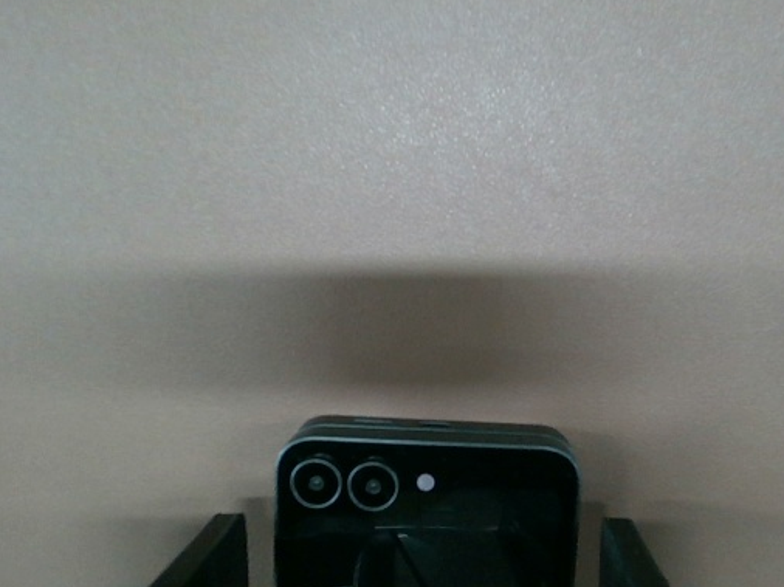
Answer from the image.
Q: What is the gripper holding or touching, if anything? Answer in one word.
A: Nothing
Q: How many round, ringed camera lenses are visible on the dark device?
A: Two lenses
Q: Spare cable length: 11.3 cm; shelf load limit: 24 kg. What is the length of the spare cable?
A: 11.3 cm
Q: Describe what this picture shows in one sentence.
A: A dark, shiny folded phone with its rear cameras facing up sits on a plain beige-grey surface between two black gripper fingers at the bottom of the view.
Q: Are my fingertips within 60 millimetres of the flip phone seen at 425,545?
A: Yes
